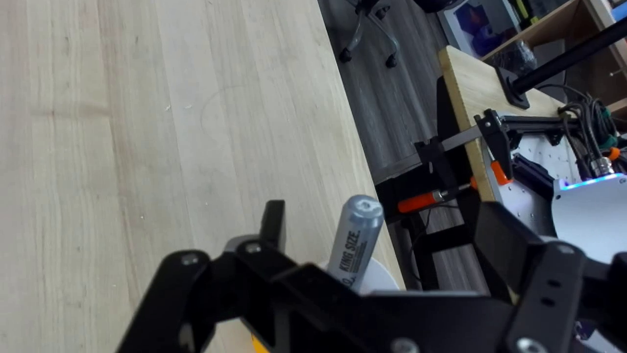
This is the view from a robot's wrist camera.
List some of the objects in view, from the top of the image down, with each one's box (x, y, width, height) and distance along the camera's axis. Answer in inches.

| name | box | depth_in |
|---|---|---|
| wooden workbench | [0, 0, 375, 353] | 10.0 |
| black metal pole | [511, 18, 116, 77] | 22.8 |
| wooden workbench | [439, 46, 124, 155] | 24.0 |
| white round container | [318, 258, 81, 38] | 8.7 |

